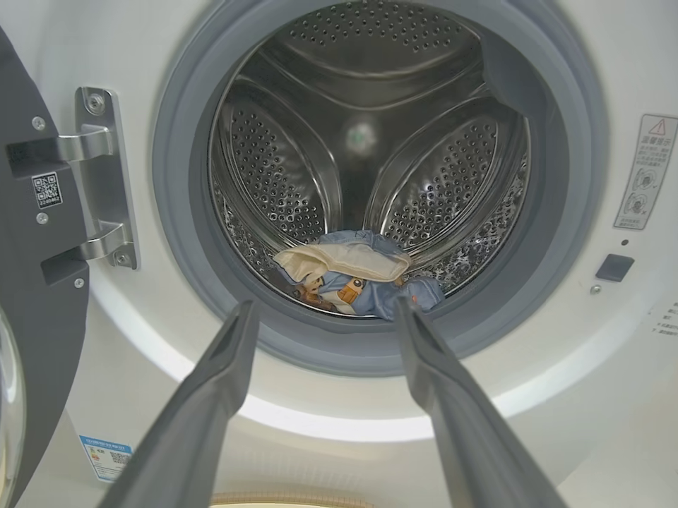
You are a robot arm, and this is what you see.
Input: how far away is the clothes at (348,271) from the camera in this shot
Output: 32.4 cm or so.
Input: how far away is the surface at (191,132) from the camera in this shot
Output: 20.1 cm or so.
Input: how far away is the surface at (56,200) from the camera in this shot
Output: 18.2 cm or so.
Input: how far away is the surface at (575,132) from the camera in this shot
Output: 20.1 cm or so.
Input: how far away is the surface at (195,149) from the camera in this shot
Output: 21.6 cm or so.
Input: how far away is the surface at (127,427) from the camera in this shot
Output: 33.4 cm or so.
